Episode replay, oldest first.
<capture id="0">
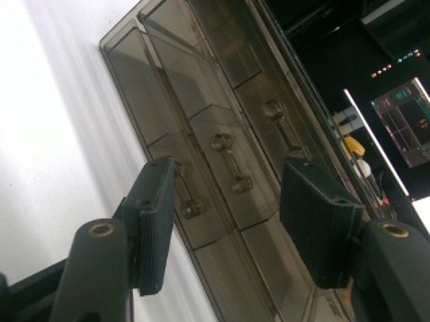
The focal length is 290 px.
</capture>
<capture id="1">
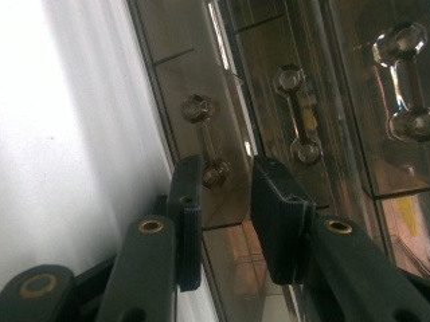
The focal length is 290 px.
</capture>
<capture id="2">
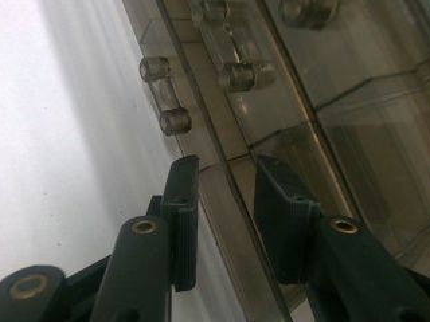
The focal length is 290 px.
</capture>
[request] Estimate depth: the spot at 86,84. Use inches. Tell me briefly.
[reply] Looks like 5.0 inches.
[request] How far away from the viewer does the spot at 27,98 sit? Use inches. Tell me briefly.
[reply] 4.4 inches, roughly.
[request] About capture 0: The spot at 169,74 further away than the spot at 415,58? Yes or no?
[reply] no
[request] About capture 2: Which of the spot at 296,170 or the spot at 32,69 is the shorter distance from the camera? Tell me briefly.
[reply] The spot at 296,170 is nearer.
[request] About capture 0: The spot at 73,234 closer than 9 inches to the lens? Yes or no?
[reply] yes
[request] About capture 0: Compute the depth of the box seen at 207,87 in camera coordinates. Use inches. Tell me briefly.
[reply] That's 6.6 inches.
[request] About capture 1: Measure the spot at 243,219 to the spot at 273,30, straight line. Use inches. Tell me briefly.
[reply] My estimate is 2.7 inches.
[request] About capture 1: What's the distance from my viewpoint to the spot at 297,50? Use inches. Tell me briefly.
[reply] About 4.1 inches.
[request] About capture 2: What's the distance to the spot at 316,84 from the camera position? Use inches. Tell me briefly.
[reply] Roughly 3.3 inches from the viewpoint.
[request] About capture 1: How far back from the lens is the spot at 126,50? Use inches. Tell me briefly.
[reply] Roughly 4.2 inches.
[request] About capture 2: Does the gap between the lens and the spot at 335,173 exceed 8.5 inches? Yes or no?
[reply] no
